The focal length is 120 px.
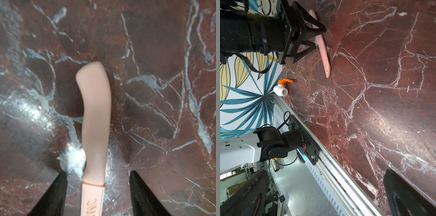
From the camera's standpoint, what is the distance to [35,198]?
10.0 cm

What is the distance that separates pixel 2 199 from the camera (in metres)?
0.095

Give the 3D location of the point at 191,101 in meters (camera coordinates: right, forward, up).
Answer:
(0.062, 0.097, 0.005)

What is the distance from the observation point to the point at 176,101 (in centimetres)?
9.5

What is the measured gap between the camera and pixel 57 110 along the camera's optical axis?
0.259 ft

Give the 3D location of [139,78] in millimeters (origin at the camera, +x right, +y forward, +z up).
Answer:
(21, 83, 18)

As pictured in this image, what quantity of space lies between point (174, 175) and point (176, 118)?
0.057m

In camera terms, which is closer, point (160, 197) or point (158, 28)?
point (158, 28)

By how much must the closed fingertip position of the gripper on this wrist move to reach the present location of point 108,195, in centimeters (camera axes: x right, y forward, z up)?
(0.8, 1.9, -2.7)

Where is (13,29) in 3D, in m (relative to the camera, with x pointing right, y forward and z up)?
(-0.051, 0.061, 0.040)

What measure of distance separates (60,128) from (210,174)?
0.493 ft

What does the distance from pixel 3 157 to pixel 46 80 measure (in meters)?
0.065

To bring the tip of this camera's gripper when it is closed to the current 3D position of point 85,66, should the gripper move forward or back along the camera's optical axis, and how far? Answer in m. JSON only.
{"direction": "back", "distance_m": 0.023}

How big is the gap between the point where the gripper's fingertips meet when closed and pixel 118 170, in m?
0.020

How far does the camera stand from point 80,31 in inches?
2.66

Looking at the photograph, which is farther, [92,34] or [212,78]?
[212,78]

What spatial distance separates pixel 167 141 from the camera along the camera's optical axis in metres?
0.106

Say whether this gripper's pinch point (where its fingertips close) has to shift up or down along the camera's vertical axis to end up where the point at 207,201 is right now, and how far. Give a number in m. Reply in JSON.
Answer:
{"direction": "down", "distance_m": 0.047}

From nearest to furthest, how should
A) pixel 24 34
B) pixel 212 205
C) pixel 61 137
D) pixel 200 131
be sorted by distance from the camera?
pixel 24 34
pixel 61 137
pixel 200 131
pixel 212 205

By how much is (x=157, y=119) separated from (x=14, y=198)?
0.438 ft

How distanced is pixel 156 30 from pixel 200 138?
0.299ft

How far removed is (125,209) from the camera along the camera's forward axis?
0.125m

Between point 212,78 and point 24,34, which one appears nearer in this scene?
point 24,34

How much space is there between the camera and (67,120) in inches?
3.24

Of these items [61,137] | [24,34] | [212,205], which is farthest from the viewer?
[212,205]

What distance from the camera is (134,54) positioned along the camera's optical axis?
78mm

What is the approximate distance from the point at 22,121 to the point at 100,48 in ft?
0.224
